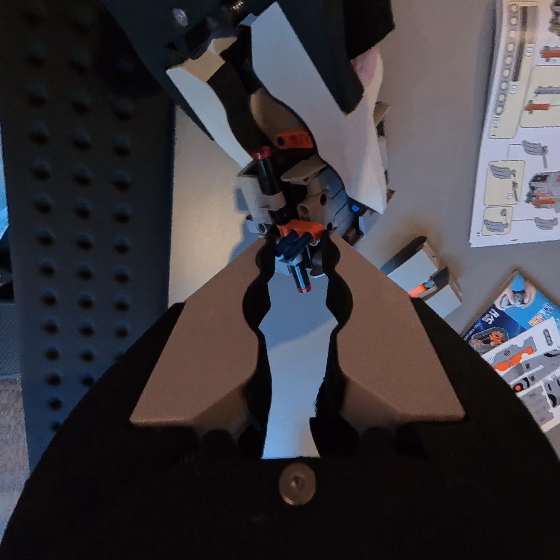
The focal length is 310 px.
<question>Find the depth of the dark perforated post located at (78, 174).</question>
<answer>8.3 inches.</answer>
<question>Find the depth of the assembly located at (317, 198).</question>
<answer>5.7 inches.</answer>
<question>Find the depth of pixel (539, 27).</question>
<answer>8.0 inches.</answer>
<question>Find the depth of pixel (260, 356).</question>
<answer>3.1 inches.</answer>
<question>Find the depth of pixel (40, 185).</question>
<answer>8.3 inches.</answer>
